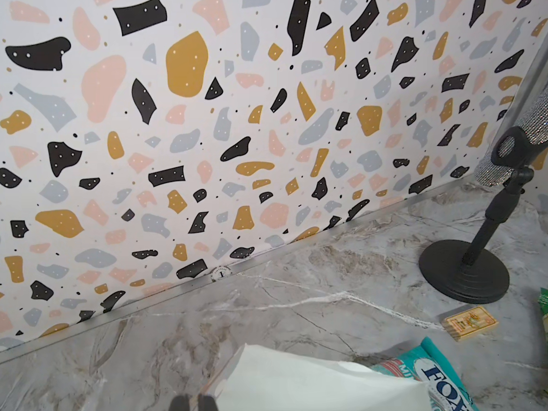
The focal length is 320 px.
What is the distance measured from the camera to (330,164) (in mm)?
594

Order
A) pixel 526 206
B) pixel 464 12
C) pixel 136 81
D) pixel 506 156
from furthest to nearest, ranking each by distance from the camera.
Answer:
1. pixel 526 206
2. pixel 464 12
3. pixel 506 156
4. pixel 136 81

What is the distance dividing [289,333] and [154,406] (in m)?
0.217

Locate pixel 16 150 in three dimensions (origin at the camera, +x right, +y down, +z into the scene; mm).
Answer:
(-294, -61, 316)

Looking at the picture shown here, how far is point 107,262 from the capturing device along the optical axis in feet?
1.508

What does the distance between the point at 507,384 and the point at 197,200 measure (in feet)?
1.506

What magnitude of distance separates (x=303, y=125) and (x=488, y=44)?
323 millimetres

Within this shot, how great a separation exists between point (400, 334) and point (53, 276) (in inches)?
20.49

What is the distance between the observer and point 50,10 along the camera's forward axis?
0.282m

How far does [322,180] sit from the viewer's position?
0.606 m

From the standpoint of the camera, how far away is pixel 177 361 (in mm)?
437

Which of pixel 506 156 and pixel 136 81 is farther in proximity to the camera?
pixel 506 156

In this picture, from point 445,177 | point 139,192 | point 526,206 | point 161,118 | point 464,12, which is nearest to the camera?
point 161,118

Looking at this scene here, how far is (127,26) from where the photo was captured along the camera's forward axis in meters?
0.325

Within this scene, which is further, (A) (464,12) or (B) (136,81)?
(A) (464,12)

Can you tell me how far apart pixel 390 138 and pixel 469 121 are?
0.582ft

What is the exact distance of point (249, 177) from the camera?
51.9 centimetres

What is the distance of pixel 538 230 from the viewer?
0.668m

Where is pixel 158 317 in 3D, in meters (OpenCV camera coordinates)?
(-0.190, 0.173, 0.488)

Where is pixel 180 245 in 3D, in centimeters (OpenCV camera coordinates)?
(-16.0, 6.4, 51.9)

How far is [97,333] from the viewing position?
0.457 meters

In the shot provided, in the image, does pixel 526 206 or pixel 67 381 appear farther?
pixel 526 206

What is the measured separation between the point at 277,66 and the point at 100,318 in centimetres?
46.1
